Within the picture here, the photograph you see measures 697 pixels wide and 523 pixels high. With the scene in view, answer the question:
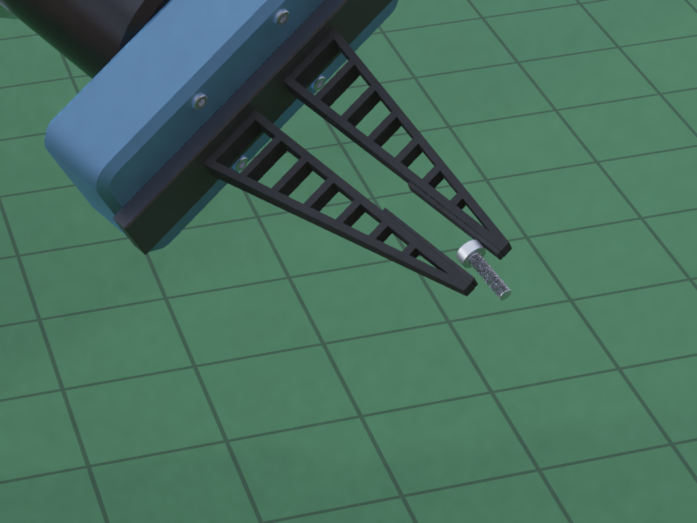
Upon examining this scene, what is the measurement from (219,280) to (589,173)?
7.05 inches

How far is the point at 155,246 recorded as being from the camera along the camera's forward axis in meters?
0.699

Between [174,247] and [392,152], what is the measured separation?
122 mm

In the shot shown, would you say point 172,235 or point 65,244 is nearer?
point 172,235

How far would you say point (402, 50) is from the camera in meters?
1.139

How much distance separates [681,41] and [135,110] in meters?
0.527

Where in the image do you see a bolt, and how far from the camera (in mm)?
(476,259), 646 mm

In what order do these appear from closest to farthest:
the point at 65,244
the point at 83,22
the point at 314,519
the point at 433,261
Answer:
the point at 433,261, the point at 83,22, the point at 314,519, the point at 65,244

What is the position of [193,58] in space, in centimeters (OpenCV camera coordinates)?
(-4.4, -5.7, 67.0)

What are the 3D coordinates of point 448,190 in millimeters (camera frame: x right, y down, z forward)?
(43, -31, 1023)

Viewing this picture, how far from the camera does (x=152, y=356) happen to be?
917mm

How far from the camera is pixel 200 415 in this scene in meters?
0.882

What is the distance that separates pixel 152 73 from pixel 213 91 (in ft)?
0.060

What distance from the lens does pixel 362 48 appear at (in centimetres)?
114.2

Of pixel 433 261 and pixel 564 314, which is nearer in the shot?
pixel 433 261

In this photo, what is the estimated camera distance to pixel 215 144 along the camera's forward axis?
67.9 centimetres

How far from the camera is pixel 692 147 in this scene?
1.051 meters

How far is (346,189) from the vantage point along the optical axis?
66.5cm
